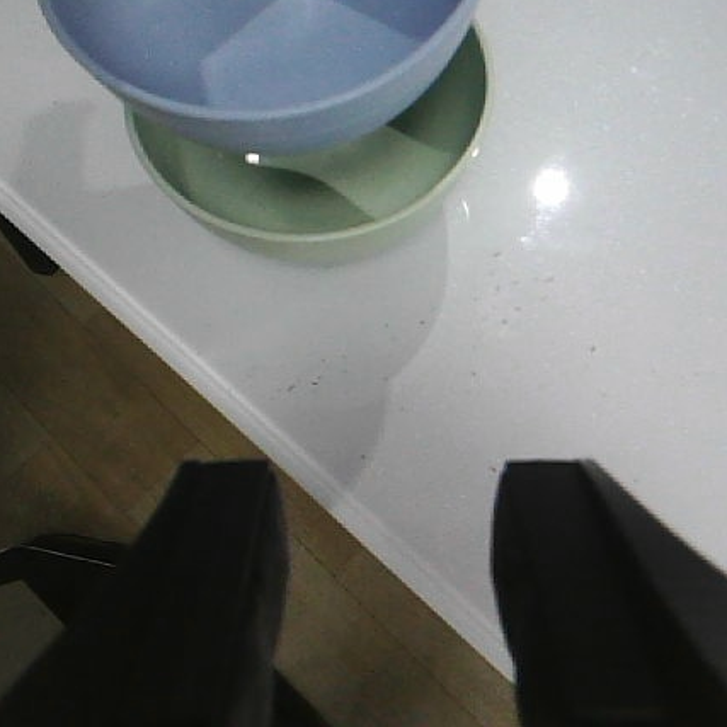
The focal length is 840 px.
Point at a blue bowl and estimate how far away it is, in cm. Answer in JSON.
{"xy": [256, 29], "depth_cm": 32.5}
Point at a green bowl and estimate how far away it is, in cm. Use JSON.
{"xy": [337, 203], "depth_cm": 33.9}
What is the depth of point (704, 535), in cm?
29.3
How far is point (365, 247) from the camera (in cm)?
29.3
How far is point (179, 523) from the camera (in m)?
0.092
